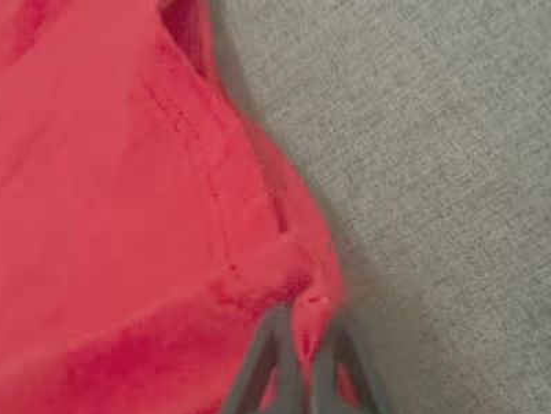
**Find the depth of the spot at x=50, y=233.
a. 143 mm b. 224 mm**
b.

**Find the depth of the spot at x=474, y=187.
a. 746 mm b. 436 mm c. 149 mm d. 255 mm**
c.

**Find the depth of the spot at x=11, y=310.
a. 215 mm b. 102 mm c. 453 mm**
a.

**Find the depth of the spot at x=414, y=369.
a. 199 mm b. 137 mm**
b.

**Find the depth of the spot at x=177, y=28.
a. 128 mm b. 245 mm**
b.

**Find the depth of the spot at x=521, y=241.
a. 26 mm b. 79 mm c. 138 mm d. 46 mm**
c.

